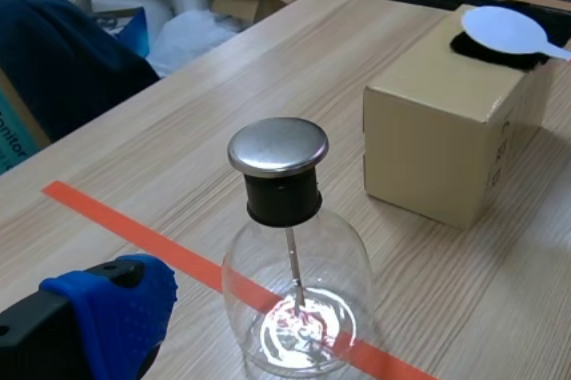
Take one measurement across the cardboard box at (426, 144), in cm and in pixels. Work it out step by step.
True size ≈ 13.0 cm
Edge pixels: (388, 200), (484, 63)
Apparent size = √((484 − 388)² + (200 − 63)²) = 167 px
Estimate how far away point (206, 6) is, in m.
2.43
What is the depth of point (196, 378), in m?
0.34
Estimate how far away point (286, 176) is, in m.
0.25
